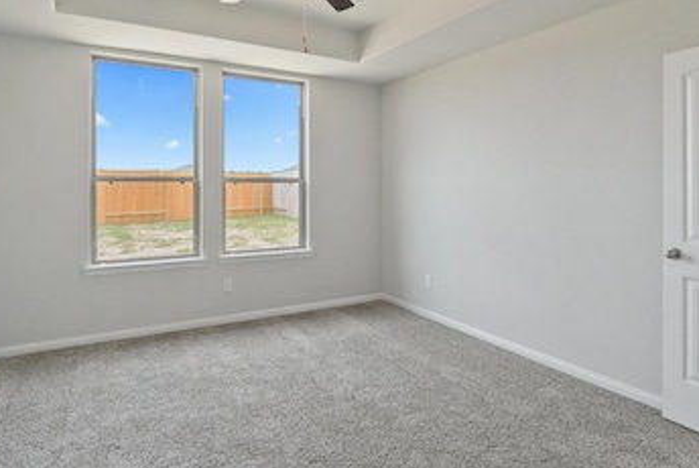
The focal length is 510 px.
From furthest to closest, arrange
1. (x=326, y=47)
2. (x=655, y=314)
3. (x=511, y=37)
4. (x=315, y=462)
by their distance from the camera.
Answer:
(x=326, y=47) > (x=511, y=37) > (x=655, y=314) > (x=315, y=462)

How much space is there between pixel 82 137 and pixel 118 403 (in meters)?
2.19

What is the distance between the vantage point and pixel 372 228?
5629 mm

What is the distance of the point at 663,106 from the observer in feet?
9.14

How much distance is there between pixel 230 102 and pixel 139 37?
3.51ft

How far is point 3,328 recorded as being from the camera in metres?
4.00

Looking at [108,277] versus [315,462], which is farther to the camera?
[108,277]

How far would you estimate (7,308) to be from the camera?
3993mm

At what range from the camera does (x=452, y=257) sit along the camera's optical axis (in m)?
4.65

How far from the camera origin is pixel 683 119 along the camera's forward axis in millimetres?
2675

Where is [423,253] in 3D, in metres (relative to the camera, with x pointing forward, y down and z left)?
(5.04, 0.16, -0.75)

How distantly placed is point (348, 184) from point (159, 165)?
1.90 metres

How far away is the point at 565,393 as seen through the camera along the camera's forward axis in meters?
3.24

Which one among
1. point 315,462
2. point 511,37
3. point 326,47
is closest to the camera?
point 315,462

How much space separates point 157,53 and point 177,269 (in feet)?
6.24

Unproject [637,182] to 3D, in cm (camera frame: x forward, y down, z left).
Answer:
(303, -33, -177)

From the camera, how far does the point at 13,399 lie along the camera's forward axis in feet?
10.6

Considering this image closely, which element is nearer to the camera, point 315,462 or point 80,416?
point 315,462

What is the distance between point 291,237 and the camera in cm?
529

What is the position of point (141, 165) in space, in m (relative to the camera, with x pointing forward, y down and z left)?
(4.50, -0.63, 1.83)

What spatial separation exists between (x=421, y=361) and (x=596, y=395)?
118cm

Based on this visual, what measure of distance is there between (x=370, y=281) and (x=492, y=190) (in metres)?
2.00

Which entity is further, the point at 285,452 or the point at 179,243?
the point at 179,243
